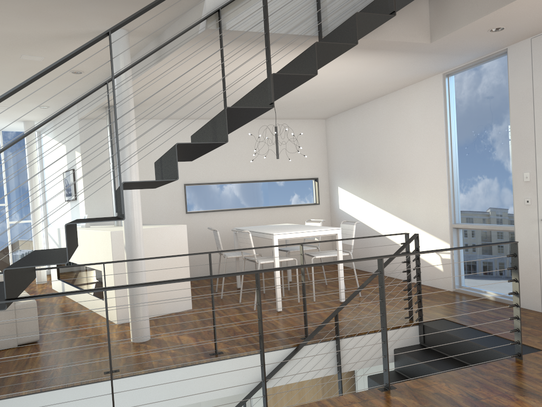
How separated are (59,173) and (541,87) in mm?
6243

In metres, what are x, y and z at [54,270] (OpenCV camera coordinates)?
(-2.87, 0.72, 6.24)

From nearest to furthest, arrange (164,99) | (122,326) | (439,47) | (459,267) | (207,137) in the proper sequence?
(207,137) < (439,47) < (122,326) < (459,267) < (164,99)

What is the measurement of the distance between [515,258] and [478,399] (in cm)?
91

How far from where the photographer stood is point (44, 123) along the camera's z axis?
276 centimetres

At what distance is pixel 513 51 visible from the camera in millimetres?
3877

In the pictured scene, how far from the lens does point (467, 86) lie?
4.47 metres

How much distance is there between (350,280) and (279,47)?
3087 millimetres

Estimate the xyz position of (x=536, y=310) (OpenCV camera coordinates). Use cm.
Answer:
(218, 78, 384)

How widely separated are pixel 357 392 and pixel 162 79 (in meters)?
3.20

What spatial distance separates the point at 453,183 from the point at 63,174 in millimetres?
5175

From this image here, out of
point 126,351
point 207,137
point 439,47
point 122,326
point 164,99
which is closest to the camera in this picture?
point 207,137

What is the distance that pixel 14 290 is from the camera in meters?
2.09

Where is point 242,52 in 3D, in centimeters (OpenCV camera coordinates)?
(-22, -127, 366)

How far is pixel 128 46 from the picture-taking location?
3.61 meters

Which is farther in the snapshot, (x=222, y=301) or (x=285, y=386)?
(x=222, y=301)

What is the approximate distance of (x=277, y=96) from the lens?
281 centimetres

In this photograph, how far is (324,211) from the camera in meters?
7.14

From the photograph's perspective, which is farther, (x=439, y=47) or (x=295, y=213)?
(x=295, y=213)

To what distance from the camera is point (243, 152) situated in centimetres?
669

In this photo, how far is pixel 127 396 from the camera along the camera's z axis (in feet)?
9.75

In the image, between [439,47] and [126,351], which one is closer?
[126,351]

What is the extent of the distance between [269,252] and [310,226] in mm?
1944
